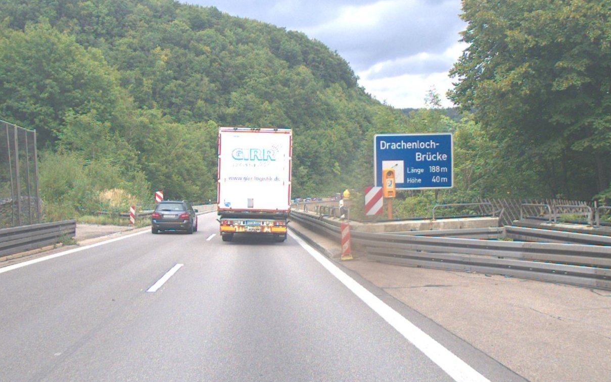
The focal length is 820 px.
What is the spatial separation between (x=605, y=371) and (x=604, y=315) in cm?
365

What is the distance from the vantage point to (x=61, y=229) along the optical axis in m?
27.3

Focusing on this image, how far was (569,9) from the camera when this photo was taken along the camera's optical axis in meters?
20.3

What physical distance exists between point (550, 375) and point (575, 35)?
1878cm

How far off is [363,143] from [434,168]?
13.6 meters

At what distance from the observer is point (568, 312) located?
11035 millimetres

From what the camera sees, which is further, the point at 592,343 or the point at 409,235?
the point at 409,235

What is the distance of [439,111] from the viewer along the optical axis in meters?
41.5

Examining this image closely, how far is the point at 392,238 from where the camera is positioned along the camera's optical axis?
66.6 ft

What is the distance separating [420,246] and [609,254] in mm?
5859

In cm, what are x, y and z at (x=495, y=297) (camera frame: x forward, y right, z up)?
(1299, 300, -161)

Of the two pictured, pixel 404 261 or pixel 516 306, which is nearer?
pixel 516 306

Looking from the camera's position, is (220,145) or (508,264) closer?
(508,264)

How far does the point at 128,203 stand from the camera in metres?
50.0

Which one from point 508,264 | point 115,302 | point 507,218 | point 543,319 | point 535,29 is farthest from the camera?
point 507,218

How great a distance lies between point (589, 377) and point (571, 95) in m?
19.0

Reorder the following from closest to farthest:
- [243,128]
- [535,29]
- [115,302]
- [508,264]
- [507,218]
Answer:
[115,302] → [508,264] → [535,29] → [507,218] → [243,128]

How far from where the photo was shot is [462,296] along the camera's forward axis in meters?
13.3

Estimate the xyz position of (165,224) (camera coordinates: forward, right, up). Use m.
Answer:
(35.10, -6.07, -1.36)

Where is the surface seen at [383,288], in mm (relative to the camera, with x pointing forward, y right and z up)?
(14711, 1400, -1678)

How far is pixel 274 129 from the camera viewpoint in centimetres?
2760

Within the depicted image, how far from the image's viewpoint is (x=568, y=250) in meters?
14.8

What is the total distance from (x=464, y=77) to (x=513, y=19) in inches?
120
